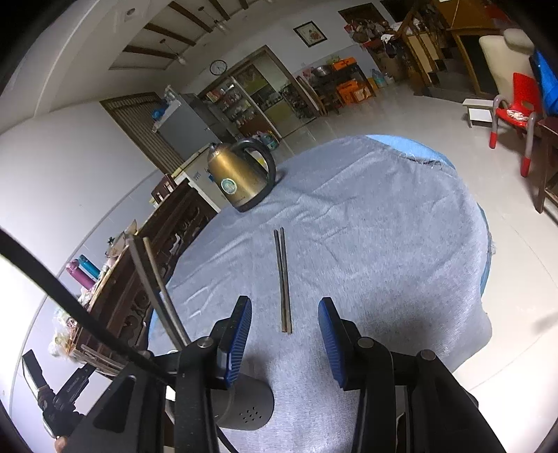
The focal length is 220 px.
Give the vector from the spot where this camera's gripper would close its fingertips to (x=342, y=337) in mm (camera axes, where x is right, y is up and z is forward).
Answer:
(24, -2, -47)

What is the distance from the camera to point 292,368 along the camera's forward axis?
0.227 meters

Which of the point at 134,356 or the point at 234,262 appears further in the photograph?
the point at 234,262

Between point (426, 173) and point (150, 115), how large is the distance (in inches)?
148.21

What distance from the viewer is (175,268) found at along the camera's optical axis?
28.49 inches

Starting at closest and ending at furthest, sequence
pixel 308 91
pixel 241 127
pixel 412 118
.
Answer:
pixel 412 118
pixel 308 91
pixel 241 127

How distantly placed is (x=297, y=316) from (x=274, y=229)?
23.7 centimetres

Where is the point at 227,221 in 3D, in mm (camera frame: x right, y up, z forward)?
(-189, 83, 707)

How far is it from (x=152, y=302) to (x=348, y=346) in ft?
0.395

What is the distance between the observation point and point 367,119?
2.276 metres

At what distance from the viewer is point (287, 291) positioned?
320mm

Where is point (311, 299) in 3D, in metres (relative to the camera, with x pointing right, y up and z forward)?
(0.039, -0.073, 0.283)

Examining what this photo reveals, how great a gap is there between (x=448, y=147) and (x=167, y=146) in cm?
335.5

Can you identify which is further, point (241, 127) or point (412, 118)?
point (241, 127)

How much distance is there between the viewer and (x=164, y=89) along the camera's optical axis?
287.5 cm

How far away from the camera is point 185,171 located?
170.7 centimetres

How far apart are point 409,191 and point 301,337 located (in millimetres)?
273

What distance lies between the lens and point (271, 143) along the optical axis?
3.975m

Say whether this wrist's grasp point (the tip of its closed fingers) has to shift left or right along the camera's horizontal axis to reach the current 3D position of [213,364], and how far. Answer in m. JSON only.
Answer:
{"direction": "left", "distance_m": 0.028}

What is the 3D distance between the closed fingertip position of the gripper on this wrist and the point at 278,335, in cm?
16.8

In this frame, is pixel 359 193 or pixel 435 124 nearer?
pixel 359 193

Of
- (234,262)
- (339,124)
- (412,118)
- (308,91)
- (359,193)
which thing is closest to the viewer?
(359,193)

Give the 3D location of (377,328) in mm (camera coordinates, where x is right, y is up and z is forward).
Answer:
(101, -88, 200)

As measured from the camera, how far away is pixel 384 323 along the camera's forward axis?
0.198m

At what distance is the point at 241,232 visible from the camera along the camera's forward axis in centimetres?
56.5

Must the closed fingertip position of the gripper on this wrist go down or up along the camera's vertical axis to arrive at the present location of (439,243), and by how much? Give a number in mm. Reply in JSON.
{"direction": "up", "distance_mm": 39}

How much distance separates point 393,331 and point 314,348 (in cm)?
9.4
